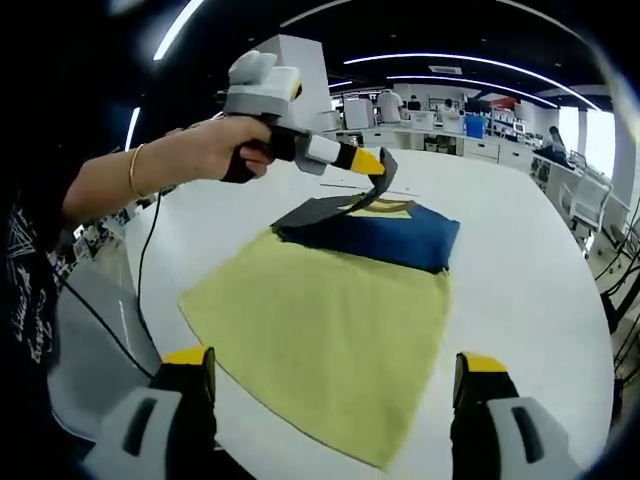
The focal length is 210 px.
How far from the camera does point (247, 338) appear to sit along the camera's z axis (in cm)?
22.0

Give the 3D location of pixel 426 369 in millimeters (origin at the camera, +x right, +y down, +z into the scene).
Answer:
(90, 108, 162)

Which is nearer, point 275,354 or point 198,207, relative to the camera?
point 275,354

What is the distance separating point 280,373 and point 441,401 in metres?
0.156

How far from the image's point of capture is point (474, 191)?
1.501ft

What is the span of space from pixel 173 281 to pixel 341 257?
33.4cm

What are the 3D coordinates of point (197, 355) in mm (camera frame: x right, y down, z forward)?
(-68, 51, 83)

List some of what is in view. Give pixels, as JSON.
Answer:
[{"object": "garment", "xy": [375, 183]}, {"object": "thin gold bangle", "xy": [134, 170]}]

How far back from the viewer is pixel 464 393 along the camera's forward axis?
62mm

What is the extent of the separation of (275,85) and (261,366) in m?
0.275

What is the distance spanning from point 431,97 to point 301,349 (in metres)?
6.575

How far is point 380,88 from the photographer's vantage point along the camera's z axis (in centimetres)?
443.3

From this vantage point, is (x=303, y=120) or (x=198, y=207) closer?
(x=198, y=207)

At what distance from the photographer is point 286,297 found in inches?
10.44

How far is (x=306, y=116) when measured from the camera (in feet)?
7.039

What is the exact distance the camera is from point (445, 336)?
7.28 inches

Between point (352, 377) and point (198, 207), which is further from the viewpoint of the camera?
point (198, 207)

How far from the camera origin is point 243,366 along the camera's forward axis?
0.625 ft
